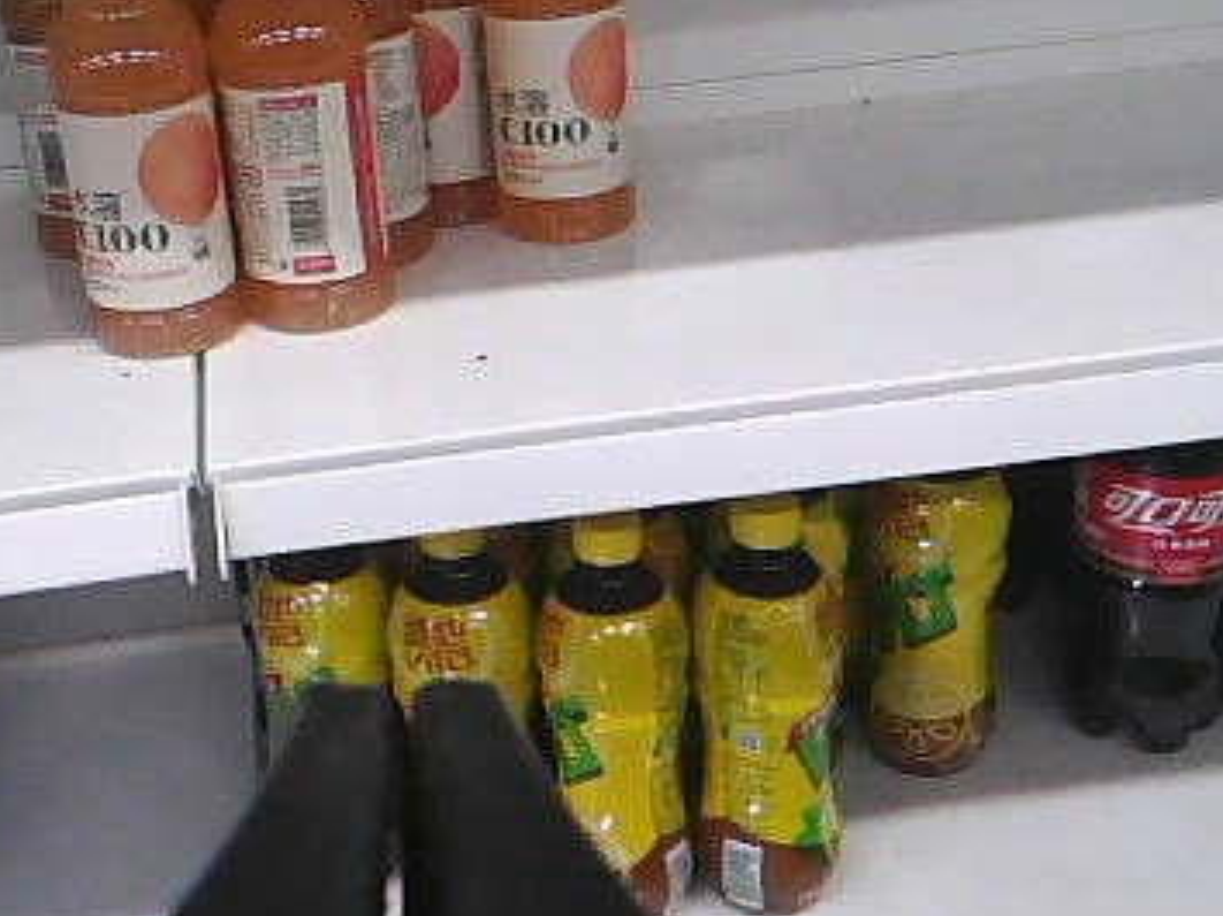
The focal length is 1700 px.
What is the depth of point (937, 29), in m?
0.92
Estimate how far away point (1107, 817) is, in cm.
83.5
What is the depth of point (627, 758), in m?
0.75
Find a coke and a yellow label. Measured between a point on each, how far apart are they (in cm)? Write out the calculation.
Coke: at (1159, 520), depth ≈ 81.4 cm
Yellow label: at (616, 668), depth ≈ 73.5 cm
Gap in the image plane ≈ 27.3 cm
Depth gap = 81.4 − 73.5 = 7.9 cm
Distance = √(gap in the image plane² + depth gap²) = √(27.3² + 7.9²) = 28.4 cm
